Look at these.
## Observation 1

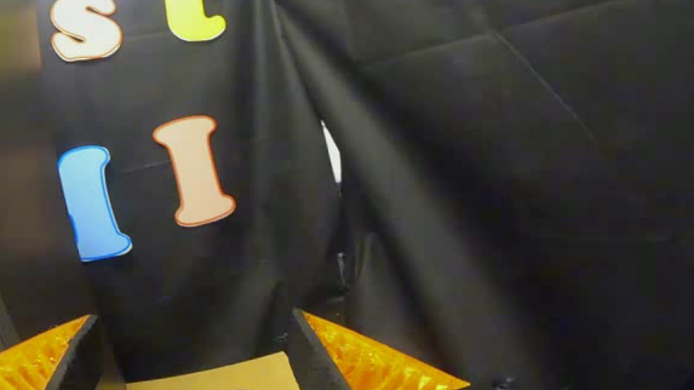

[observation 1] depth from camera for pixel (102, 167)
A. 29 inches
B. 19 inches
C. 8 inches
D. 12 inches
A

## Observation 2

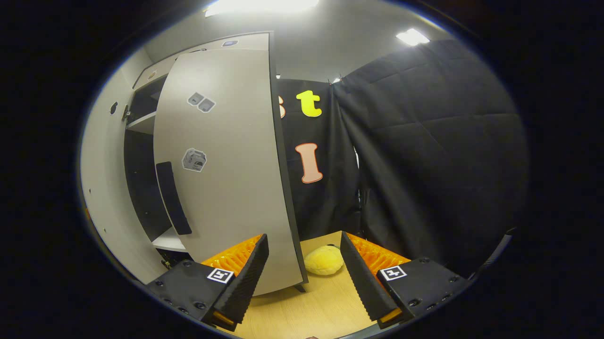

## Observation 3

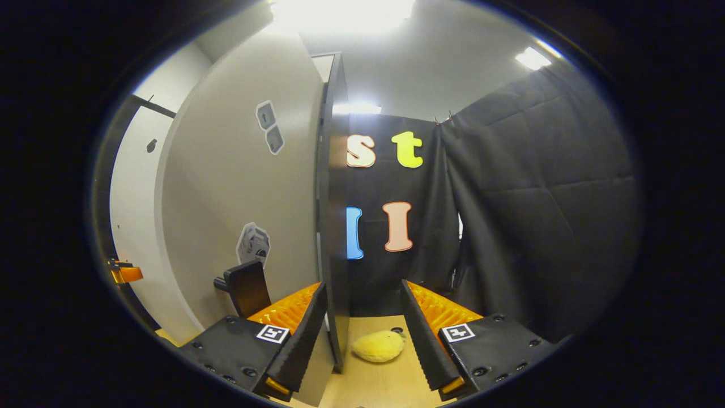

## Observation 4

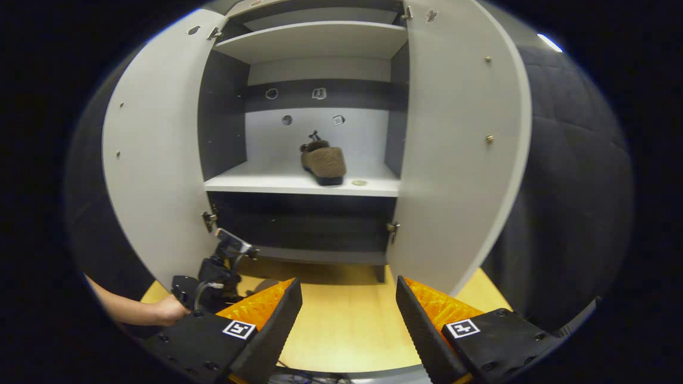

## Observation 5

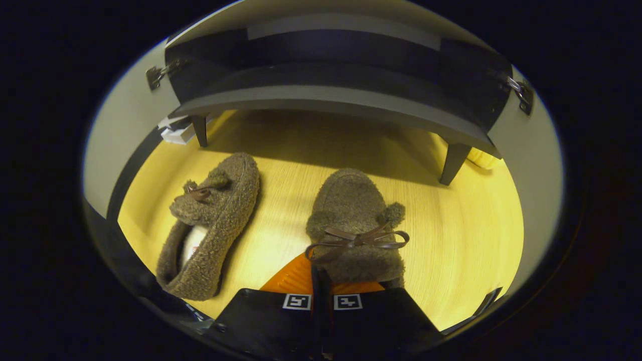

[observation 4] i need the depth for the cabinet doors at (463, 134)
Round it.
7 inches

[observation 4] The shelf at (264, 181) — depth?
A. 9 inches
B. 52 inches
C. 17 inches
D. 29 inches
C

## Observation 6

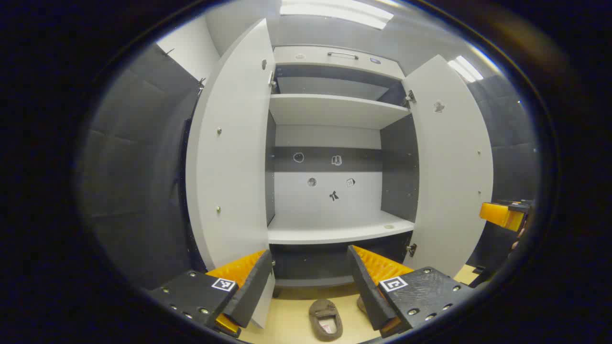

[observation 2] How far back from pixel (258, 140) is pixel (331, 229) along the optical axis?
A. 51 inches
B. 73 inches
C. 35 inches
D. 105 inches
C

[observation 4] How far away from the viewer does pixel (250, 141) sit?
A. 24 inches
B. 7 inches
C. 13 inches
A

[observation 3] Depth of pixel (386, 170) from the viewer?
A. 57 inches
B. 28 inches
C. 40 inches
C

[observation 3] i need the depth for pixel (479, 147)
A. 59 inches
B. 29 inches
B

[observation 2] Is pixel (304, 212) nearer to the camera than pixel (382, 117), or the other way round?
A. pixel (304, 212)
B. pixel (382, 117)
B

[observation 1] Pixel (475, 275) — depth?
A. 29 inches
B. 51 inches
A

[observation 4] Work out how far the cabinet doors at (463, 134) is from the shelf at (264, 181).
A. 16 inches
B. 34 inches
A

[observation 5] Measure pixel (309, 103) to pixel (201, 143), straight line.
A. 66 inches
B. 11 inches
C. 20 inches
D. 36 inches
B

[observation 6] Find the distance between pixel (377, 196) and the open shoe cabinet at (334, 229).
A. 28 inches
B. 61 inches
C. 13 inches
C

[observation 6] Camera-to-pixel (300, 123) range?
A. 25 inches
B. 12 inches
A

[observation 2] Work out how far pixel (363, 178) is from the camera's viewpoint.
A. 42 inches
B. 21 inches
A

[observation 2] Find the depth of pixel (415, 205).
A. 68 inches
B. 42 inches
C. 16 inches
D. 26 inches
D

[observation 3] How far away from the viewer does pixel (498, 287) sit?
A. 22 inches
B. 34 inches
A

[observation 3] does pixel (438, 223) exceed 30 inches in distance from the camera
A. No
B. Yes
B

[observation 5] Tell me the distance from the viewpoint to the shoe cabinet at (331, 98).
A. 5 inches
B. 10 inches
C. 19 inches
A

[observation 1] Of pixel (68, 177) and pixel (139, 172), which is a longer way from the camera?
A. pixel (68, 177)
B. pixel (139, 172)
B

